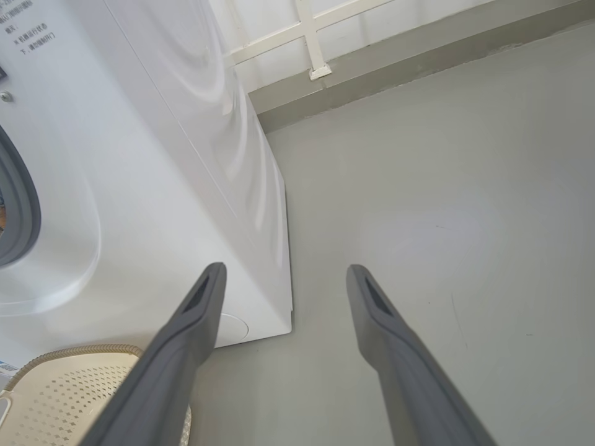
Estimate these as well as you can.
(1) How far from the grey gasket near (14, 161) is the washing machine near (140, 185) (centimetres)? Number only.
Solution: 11.8
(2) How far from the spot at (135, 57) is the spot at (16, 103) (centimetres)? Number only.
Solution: 9.7
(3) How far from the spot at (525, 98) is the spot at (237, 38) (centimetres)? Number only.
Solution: 74.2
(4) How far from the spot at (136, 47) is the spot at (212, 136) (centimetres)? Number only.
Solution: 12.0
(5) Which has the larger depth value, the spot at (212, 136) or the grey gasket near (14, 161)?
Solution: spot at (212, 136)
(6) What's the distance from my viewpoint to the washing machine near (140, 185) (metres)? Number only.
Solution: 0.245
